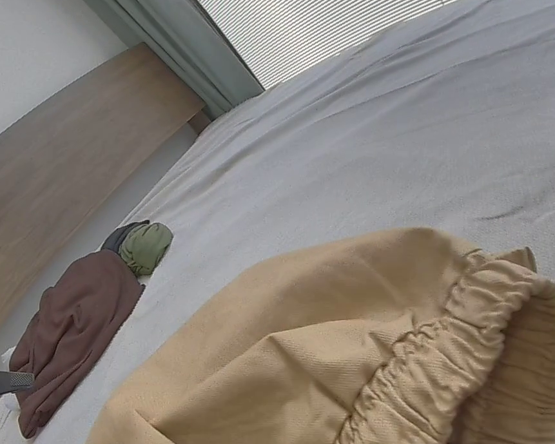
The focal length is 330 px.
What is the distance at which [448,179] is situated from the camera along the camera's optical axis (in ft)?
0.793

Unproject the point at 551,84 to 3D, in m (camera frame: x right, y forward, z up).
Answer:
(0.251, 0.254, 0.139)

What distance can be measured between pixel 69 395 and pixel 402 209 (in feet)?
1.538

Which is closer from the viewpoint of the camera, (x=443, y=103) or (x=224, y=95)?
(x=443, y=103)

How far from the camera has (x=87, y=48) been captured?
1.182 meters

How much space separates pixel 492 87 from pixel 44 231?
1.080 metres

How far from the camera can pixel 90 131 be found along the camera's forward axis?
1060mm

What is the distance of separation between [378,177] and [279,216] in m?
0.118

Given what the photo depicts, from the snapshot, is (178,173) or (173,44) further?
(173,44)

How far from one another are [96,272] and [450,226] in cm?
54.8

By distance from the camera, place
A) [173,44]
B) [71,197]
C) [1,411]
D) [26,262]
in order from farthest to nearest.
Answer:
[173,44] → [71,197] → [26,262] → [1,411]

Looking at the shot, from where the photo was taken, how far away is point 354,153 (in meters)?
0.372

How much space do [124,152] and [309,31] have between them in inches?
31.25

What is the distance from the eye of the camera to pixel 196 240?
0.482 meters

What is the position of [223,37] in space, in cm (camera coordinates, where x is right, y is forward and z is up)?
(-21.1, 130.0, 75.6)

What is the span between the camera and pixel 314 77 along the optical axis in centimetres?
91.9

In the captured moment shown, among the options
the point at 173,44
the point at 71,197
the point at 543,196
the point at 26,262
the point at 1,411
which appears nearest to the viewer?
the point at 543,196

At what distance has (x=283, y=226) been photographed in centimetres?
35.0

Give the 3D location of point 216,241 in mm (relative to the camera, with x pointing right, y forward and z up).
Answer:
(-78, 428, -25)

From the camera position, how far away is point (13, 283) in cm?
76.6

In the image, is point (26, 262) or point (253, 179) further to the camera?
point (26, 262)

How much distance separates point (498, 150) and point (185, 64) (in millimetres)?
1338

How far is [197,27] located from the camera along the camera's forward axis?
120.3 cm
